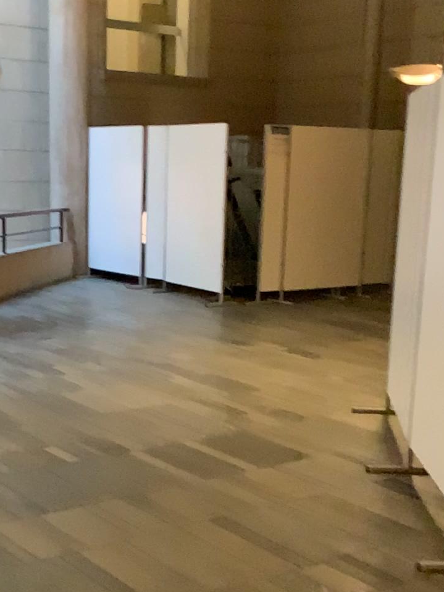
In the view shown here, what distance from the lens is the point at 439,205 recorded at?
4.50m

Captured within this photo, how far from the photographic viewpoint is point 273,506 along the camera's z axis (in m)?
4.39

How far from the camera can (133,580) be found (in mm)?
3535

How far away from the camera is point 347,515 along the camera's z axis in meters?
4.33

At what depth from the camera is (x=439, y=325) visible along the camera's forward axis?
14.5ft

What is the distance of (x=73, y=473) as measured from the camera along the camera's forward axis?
4.69m
